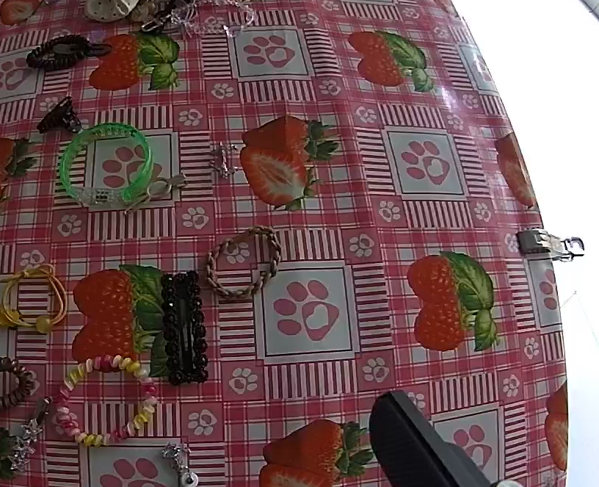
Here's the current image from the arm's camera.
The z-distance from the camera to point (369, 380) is 31.9 cm.
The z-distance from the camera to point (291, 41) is 41.5 cm.
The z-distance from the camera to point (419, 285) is 35.1 cm.
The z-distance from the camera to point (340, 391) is 31.2 cm.
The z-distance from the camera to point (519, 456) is 32.1 cm.
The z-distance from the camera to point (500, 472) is 31.4 cm.
